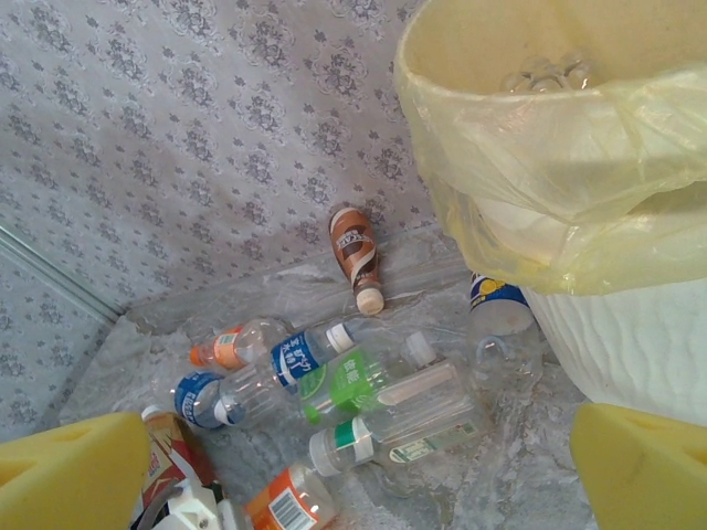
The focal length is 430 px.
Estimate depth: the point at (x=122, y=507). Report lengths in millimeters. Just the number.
83

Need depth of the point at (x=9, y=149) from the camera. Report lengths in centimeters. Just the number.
65.2

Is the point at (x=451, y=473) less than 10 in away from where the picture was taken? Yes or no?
No.

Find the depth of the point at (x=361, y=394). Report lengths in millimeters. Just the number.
410

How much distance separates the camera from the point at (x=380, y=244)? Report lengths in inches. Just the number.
24.7

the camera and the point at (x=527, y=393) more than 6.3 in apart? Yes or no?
Yes.

